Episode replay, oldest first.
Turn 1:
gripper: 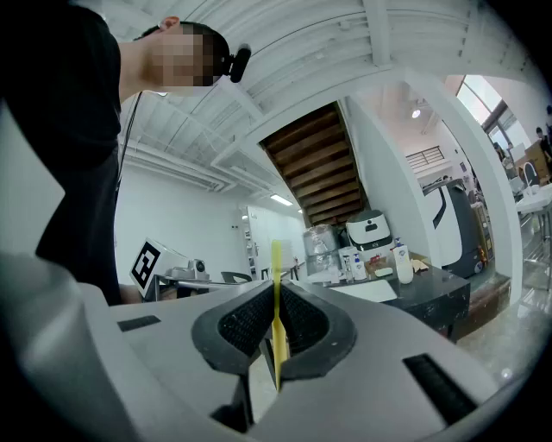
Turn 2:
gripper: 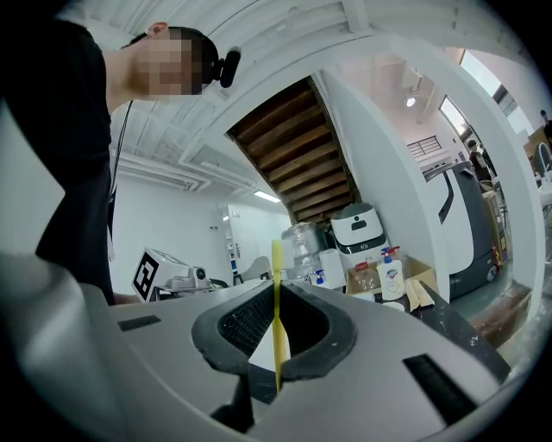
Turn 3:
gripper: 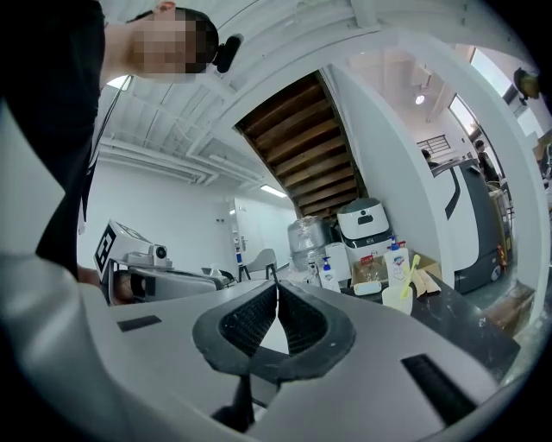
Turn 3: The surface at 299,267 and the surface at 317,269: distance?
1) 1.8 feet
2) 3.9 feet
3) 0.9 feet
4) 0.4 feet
2) 3.9 feet

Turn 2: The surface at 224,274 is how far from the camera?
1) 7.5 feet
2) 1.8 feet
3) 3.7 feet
1) 7.5 feet

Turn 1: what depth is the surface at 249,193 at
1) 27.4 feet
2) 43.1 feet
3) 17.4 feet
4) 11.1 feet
4) 11.1 feet

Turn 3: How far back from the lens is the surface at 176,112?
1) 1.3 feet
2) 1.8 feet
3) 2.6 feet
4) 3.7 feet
4) 3.7 feet

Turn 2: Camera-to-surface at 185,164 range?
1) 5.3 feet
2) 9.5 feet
1) 5.3 feet

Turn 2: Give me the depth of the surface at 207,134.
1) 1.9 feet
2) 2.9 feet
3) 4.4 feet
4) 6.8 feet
3) 4.4 feet

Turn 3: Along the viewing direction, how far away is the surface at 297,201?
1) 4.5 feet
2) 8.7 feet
2) 8.7 feet

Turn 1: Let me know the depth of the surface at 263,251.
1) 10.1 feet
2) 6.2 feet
1) 10.1 feet

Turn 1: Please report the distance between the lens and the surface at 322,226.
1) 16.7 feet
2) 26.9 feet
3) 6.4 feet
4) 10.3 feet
3) 6.4 feet

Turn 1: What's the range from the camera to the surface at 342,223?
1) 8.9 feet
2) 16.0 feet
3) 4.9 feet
1) 8.9 feet

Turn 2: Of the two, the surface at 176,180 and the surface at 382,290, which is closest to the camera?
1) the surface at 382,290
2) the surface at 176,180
1) the surface at 382,290

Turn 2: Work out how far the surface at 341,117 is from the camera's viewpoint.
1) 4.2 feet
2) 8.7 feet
1) 4.2 feet

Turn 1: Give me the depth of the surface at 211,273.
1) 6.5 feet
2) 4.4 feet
1) 6.5 feet

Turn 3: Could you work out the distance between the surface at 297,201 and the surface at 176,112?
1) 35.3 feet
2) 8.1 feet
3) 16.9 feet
2) 8.1 feet

